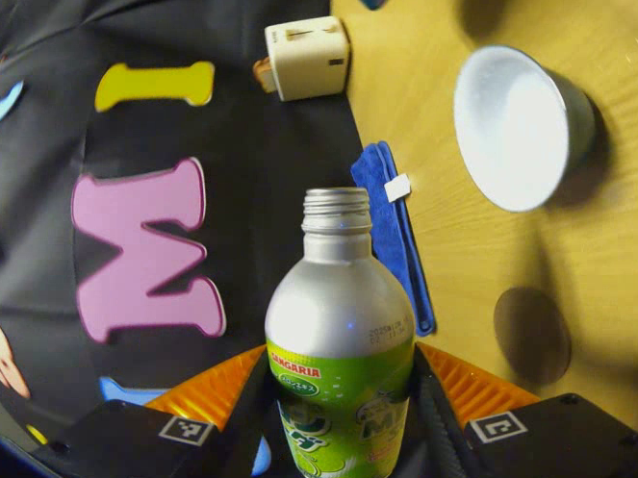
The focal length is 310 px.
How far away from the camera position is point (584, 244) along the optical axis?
127mm

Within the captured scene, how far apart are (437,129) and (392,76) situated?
14.8cm

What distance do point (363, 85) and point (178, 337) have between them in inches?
24.52

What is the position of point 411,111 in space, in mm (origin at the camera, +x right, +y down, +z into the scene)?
(114, -179, 339)

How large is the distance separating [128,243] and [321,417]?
527 millimetres

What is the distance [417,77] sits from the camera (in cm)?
29.2

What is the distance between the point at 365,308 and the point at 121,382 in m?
0.588

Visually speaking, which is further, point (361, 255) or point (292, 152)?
point (292, 152)

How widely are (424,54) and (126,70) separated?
74.4cm

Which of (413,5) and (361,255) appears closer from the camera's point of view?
(361,255)

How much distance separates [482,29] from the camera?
0.152m

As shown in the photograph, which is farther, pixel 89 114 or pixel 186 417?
pixel 89 114

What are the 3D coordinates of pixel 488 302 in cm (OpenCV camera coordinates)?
(15.7, 7.1, 25.2)

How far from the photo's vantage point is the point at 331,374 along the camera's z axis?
0.100 metres

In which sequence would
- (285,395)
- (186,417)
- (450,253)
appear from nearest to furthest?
(186,417)
(285,395)
(450,253)

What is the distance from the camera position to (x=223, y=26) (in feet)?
1.929

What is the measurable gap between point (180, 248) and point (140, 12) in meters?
0.775

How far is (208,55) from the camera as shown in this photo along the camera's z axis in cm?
61.5

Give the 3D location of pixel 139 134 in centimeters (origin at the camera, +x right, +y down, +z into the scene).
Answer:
(-39.6, -24.5, 55.0)

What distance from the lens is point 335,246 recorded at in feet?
0.368

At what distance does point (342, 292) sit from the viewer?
4.20 inches

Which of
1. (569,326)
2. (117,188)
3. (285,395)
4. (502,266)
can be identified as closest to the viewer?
(285,395)

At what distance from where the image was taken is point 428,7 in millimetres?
204
